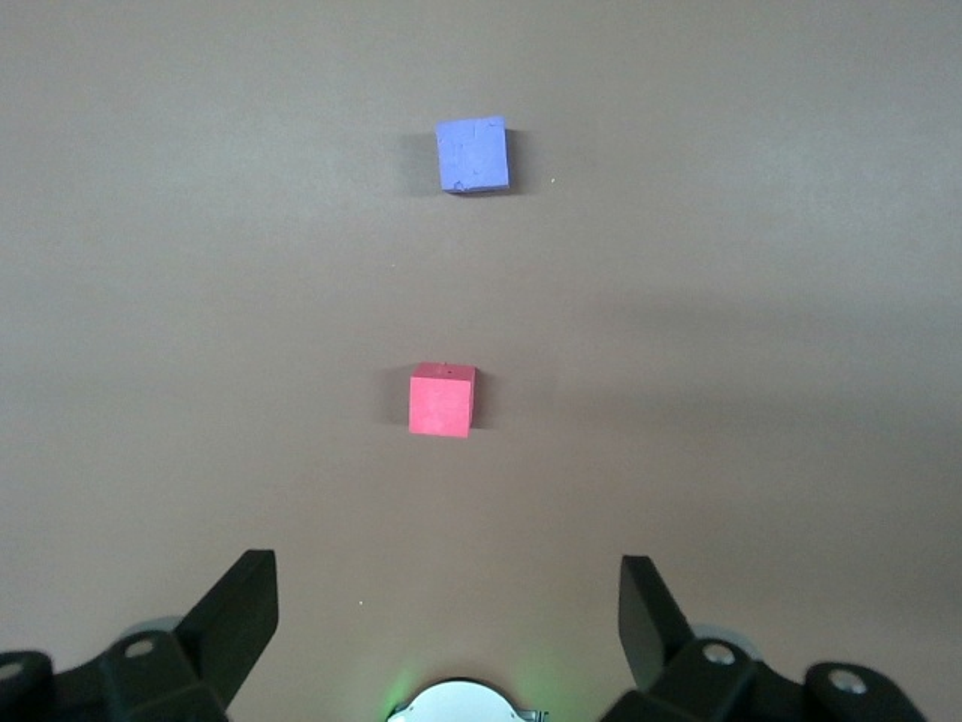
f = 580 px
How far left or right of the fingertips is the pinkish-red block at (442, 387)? Left by 3.3 cm
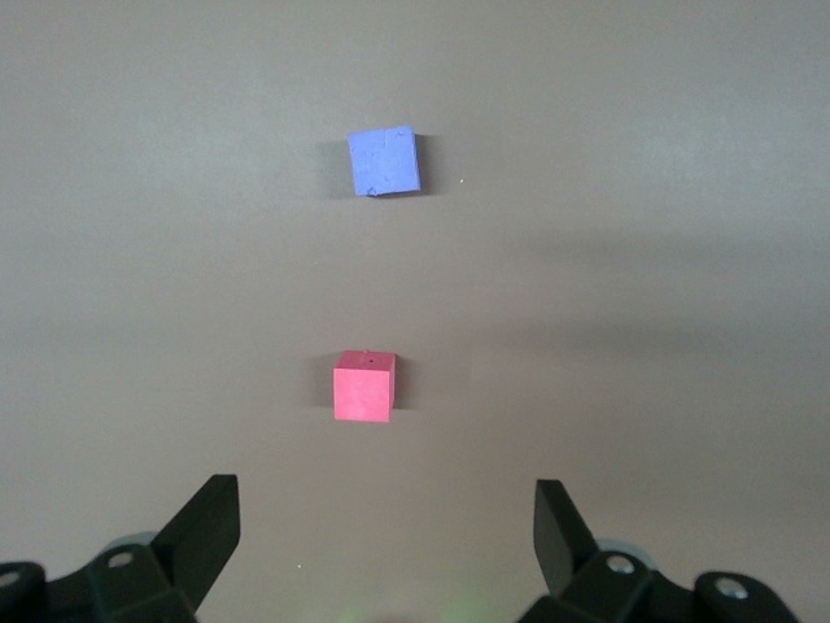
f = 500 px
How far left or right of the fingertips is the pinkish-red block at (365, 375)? Left by 4.7 cm
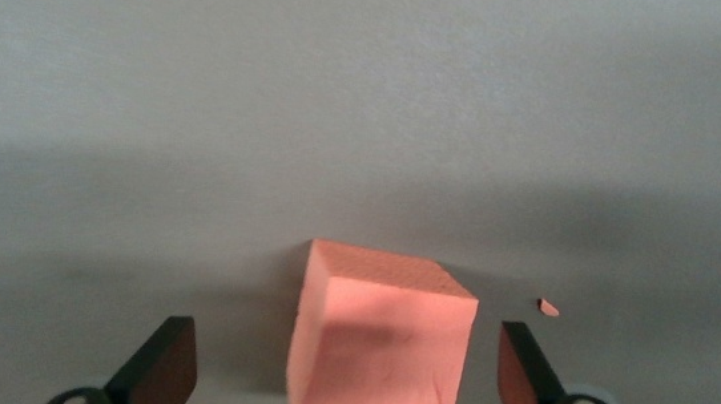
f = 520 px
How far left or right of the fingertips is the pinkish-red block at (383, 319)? Right by 1.1 cm
